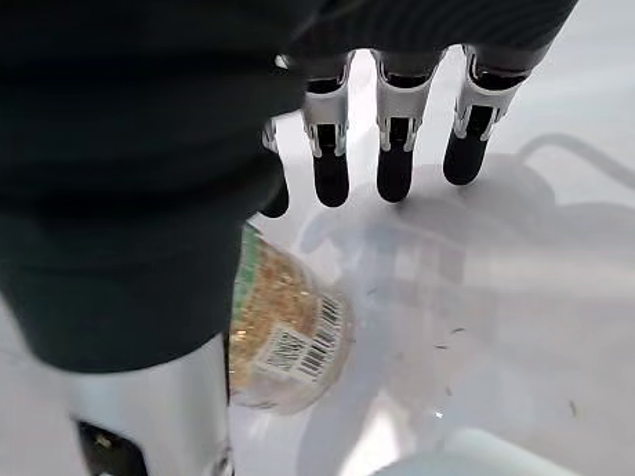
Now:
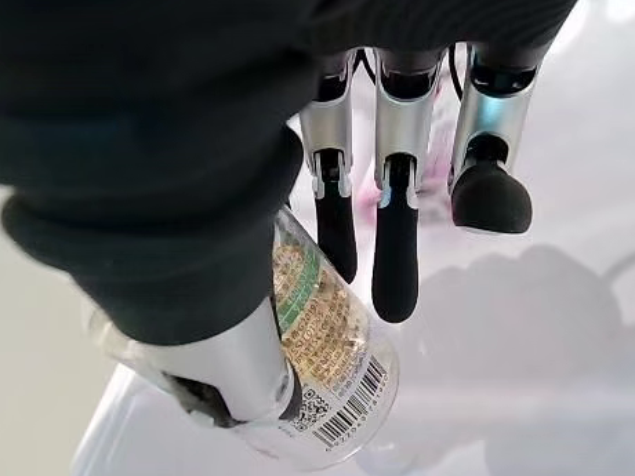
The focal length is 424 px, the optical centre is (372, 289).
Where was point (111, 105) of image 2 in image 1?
on the gripper
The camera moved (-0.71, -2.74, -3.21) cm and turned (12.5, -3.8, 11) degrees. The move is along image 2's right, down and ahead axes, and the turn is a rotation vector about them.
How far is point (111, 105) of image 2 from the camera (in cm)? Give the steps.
Match in image 1: it moves with the camera, so can't triangulate
Depth ≈ 4.0 cm
